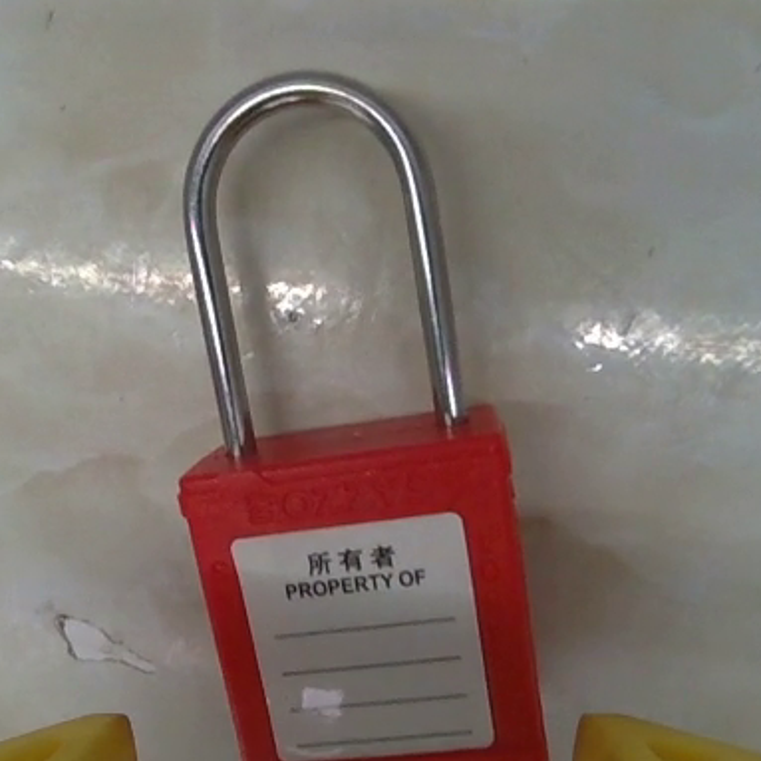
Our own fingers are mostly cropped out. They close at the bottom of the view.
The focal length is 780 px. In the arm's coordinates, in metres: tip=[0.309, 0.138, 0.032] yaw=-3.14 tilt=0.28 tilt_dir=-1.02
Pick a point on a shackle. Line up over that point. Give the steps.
Shackle: pixel (281, 92)
Where the gripper would land: (358, 742)
Gap right in the image: about -0.010 m
Gap up in the image: about 0.077 m
Image right, in the arm's axes = (cos(yaw), sin(yaw)) = (cos(-3.14), sin(-3.14)) = (-1.000, -0.002)
Image up, in the arm's axes = (-sin(yaw), cos(yaw)) = (0.002, -1.000)
Move = gap right * image right + gap up * image up = -0.010 * (-1.000, -0.002) + 0.077 * (0.002, -1.000) = (0.010, -0.077) m
Target = tip + move = (0.309, 0.138) + (0.010, -0.077) = (0.319, 0.061) m
Distance to move = sqrt(0.010^2 + (-0.077)^2) = 0.078 m
Lined up before the move (within 0.02 m)? 0.078 >= 0.02, so no
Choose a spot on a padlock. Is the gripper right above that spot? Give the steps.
Padlock: pixel (356, 545)
Where the gripper would land: (358, 742)
Gap right in the image: about 0.000 m
Gap up in the image: about 0.025 m
Image right, in the arm's axes = (cos(yaw), sin(yaw)) = (cos(-3.14), sin(-3.14)) = (-1.000, -0.002)
Image up, in the arm's axes = (-sin(yaw), cos(yaw)) = (0.002, -1.000)
Move = gap right * image right + gap up * image up = 0.000 * (-1.000, -0.002) + 0.025 * (0.002, -1.000) = (0.000, -0.025) m
Target = tip + move = (0.309, 0.138) + (0.000, -0.025) = (0.309, 0.113) m
Distance to move = sqrt(0.000^2 + (-0.025)^2) = 0.025 m
Lined up (within 0.02 m)? 0.025 >= 0.02, so no
